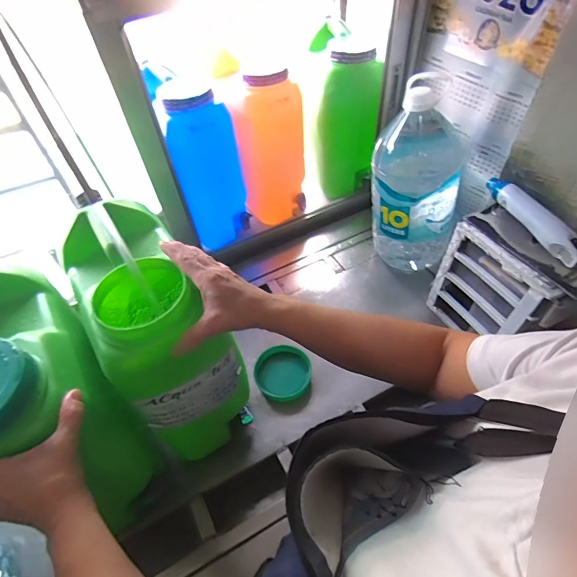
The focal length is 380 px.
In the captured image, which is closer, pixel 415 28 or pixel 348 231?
pixel 415 28

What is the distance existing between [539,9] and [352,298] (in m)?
0.646

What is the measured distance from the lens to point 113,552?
336mm

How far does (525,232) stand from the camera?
69.0 cm

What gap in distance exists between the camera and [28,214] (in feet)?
3.761

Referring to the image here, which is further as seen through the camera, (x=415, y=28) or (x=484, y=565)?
(x=415, y=28)

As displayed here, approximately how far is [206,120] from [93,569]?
0.783 m

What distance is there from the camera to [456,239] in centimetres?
74.5

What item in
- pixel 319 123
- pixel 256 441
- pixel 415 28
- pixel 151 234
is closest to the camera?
pixel 151 234

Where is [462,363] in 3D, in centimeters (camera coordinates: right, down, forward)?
(17.3, 7.5, 37.4)

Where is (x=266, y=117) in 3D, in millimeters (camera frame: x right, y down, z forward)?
(-52, -405, 891)

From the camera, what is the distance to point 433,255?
100.4cm

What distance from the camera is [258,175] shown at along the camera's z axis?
1.023 meters

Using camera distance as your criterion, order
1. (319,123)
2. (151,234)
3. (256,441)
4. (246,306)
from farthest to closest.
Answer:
1. (319,123)
2. (256,441)
3. (151,234)
4. (246,306)

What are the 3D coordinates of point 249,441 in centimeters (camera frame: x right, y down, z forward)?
(-7.6, 29.7, 72.9)

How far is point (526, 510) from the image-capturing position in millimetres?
180

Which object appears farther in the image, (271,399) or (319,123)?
(319,123)

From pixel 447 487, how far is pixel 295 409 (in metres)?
0.559

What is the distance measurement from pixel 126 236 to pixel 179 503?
0.467 m

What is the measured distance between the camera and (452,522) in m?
0.207

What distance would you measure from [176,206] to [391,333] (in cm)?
61.5

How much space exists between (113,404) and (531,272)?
68.1 centimetres

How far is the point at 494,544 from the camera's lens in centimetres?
17.7
